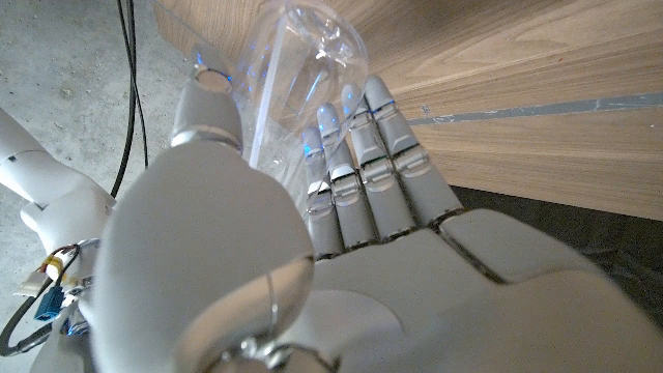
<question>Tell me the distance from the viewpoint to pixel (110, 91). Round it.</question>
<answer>26 inches.</answer>
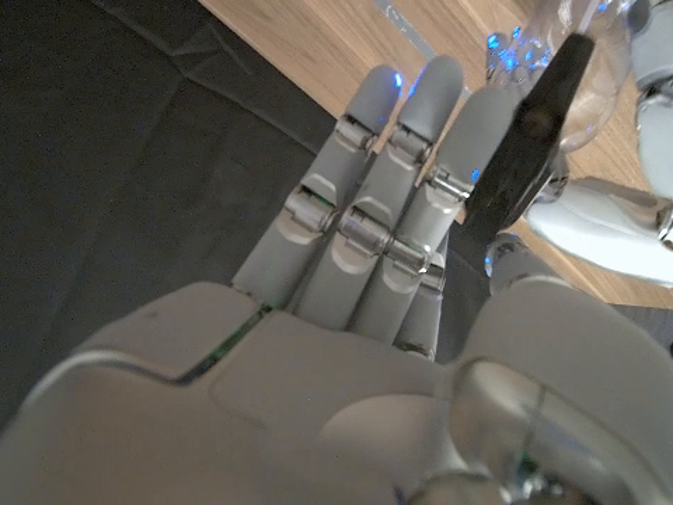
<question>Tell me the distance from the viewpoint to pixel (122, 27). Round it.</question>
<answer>21 inches.</answer>
